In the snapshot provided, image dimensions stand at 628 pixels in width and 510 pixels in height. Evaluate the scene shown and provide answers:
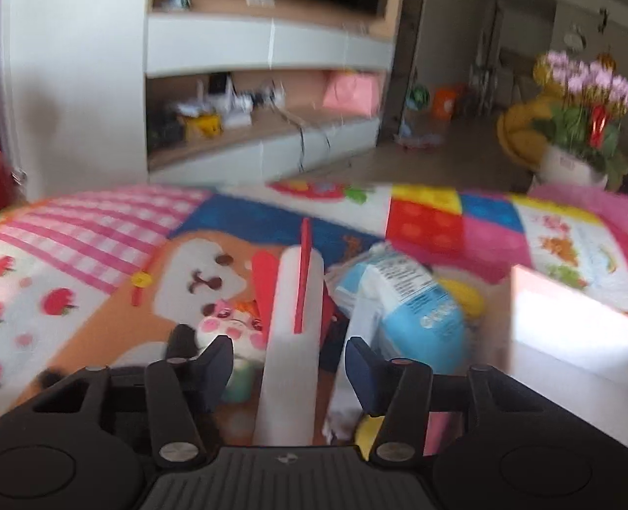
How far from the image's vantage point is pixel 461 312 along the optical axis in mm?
239

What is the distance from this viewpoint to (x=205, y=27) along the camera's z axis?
40.38 inches

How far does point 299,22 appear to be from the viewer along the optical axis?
4.440 feet

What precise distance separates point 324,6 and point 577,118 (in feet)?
4.467

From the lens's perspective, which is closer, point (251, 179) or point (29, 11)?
point (29, 11)

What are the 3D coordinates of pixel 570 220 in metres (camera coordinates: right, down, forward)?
(0.414, -0.055, 0.483)

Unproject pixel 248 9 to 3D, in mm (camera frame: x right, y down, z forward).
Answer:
(-258, -1051, 1297)

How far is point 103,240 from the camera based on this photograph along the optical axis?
0.304 m

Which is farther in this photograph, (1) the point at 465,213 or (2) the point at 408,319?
(1) the point at 465,213

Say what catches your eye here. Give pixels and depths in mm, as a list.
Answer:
- patchwork-covered bench [85,240]: 298 mm

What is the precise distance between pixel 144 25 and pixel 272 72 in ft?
3.302

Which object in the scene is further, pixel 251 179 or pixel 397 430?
pixel 251 179

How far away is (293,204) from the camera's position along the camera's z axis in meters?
0.410

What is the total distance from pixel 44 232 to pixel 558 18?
19.898 feet

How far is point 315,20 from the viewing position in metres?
1.617

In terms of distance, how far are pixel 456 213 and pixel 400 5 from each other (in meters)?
2.167

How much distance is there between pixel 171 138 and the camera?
1.228 m

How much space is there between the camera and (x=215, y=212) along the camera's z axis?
37.6 cm
